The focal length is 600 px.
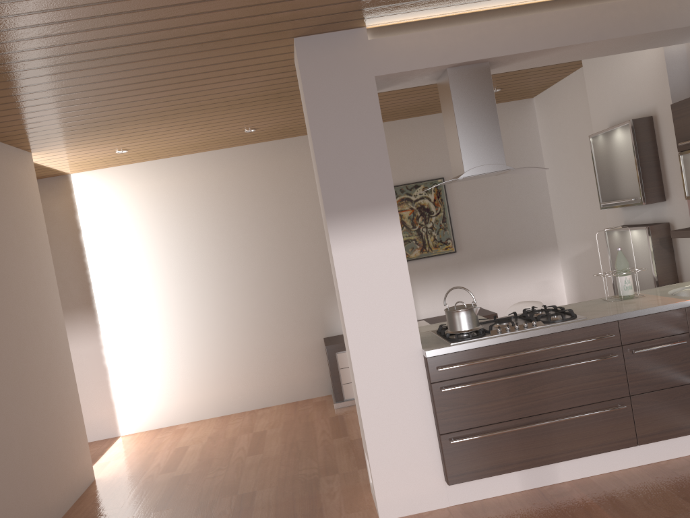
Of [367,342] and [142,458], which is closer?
[367,342]

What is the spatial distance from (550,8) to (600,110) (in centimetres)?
171

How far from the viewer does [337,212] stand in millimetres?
3273

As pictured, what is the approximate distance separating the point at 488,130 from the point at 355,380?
160cm

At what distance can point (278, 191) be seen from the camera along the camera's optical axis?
616 cm

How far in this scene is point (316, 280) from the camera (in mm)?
6212

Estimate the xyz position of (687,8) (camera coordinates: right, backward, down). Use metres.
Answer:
(1.95, -3.40, -1.42)

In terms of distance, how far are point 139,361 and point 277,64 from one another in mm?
3713

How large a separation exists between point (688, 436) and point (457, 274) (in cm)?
310

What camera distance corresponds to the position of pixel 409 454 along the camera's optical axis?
3334 millimetres

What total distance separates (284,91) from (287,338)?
9.13ft

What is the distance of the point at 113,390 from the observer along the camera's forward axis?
608 cm

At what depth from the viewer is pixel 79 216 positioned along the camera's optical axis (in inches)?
237

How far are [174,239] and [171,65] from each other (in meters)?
3.00

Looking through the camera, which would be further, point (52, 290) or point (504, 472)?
point (52, 290)

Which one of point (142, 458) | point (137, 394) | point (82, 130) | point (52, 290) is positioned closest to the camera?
point (82, 130)

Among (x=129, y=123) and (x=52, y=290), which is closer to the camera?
(x=129, y=123)

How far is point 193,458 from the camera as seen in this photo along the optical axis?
497 cm

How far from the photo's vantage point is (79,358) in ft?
19.8

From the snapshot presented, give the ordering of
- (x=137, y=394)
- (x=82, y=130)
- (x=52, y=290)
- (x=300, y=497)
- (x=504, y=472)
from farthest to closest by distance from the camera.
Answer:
(x=137, y=394) → (x=52, y=290) → (x=82, y=130) → (x=300, y=497) → (x=504, y=472)

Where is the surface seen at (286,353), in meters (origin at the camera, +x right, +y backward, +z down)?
(-0.61, -6.21, 0.98)

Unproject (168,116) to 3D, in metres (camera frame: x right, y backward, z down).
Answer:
(-1.30, -4.42, -1.05)

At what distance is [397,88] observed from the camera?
11.9ft
